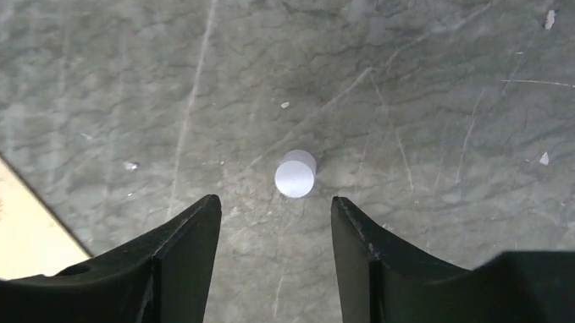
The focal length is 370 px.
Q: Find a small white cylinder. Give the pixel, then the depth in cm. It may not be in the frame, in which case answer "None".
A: x=295, y=174, 18.1 centimetres
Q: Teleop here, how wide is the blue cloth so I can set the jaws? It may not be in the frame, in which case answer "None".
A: None
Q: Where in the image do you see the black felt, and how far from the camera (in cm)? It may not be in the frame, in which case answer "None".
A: None
